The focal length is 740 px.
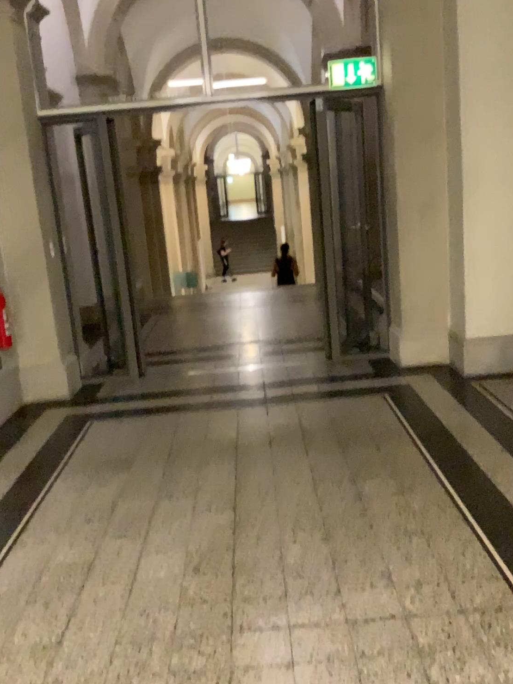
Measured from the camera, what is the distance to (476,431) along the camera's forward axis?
436cm

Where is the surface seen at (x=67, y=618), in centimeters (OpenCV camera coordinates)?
(-70, 102, 276)

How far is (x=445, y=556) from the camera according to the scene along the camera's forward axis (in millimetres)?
2960

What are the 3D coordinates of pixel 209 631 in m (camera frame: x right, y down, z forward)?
(-0.16, 1.01, 2.60)

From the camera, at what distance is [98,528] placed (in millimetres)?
3497

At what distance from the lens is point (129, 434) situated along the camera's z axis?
4.85 metres

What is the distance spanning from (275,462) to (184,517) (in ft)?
2.56

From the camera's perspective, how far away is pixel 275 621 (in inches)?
103

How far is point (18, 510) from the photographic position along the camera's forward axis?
3773 millimetres

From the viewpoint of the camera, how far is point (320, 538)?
10.5ft

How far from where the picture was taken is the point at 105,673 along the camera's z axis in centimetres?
242

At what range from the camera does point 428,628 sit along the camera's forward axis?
2498 millimetres

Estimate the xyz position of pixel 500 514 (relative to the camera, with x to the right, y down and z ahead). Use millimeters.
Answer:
(1070, 755, 3260)
